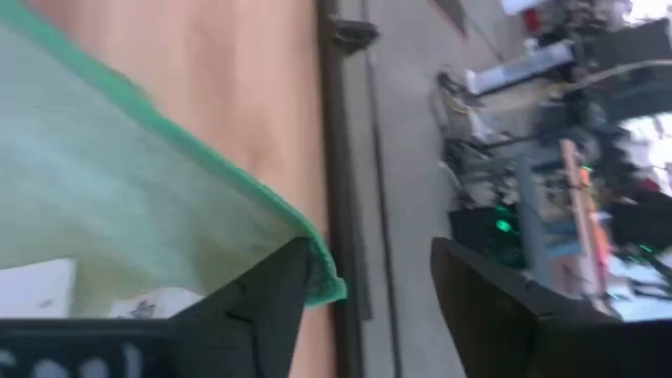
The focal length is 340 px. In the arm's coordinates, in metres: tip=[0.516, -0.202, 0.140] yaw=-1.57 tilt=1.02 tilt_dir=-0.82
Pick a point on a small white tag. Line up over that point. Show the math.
Small white tag: pixel (36, 284)
Where the gripper would land: (180, 262)
Error right in the picture ≈ -0.058 m
Error up in the picture ≈ -0.011 m
Picture right, in the arm's axes = (cos(yaw), sin(yaw)) = (cos(-1.57), sin(-1.57)) = (0.001, -1.000)
Picture up, in the arm's axes = (-sin(yaw), cos(yaw)) = (1.000, 0.001)
Move = error right · picture right + error up · picture up = -0.058 · (0.001, -1.000) + (-0.011) · (1.000, 0.001) = (-0.011, 0.058) m
Goal = tip + move = (0.516, -0.202) + (-0.011, 0.058) = (0.505, -0.144) m
Distance to move = √((-0.011)² + 0.058²) = 0.059 m
Lined up to begin with (within 0.02 m)? 0.059 ≥ 0.02, so no
